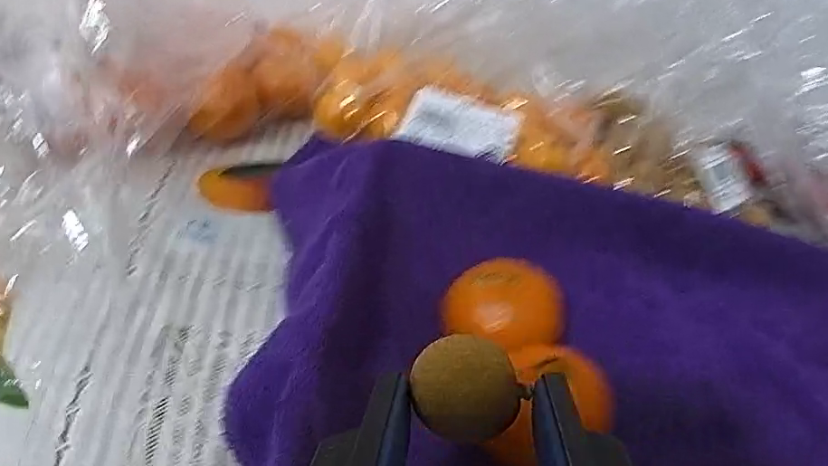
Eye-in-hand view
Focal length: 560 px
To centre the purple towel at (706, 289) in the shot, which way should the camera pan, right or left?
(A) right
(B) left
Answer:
A
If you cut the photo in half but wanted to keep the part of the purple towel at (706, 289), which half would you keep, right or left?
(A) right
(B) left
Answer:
A
